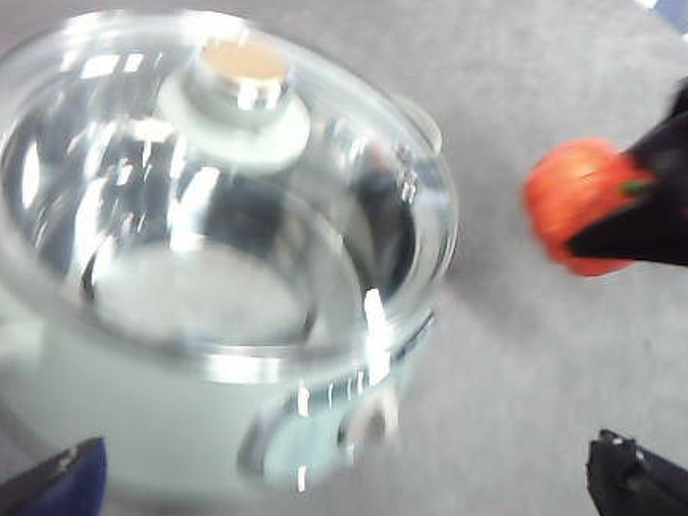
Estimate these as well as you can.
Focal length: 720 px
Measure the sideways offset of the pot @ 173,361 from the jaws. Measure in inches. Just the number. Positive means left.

2.8

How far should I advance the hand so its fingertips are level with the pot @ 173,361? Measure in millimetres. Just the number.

146

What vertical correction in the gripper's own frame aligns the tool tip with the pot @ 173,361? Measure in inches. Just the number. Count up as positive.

-1.8

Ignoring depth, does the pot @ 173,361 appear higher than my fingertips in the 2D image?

yes

